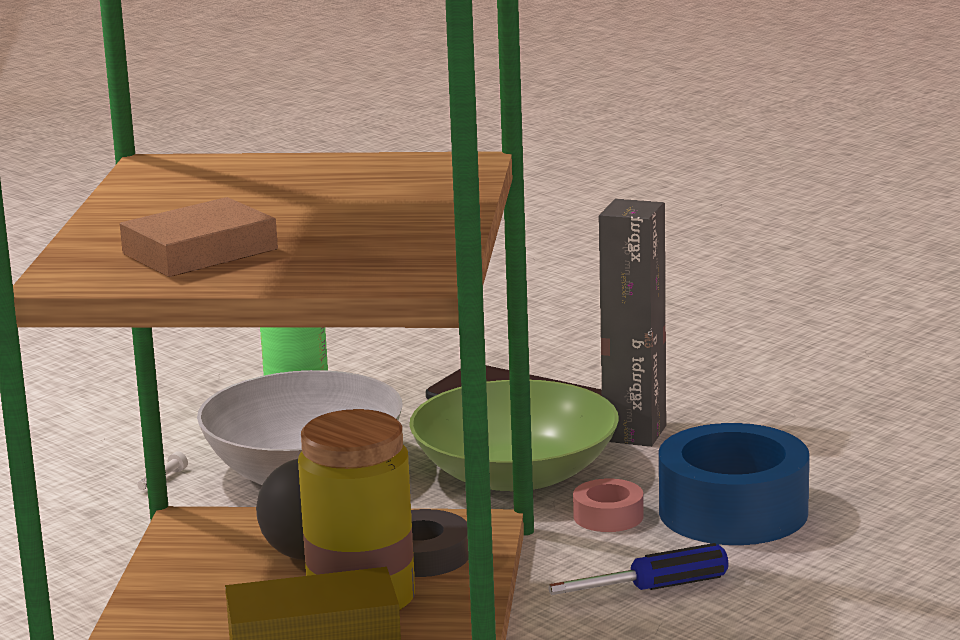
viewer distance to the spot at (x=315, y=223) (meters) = 1.38
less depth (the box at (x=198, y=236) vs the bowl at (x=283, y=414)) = box
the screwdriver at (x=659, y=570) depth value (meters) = 1.52
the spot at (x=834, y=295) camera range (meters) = 2.06
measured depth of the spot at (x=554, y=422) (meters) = 1.76
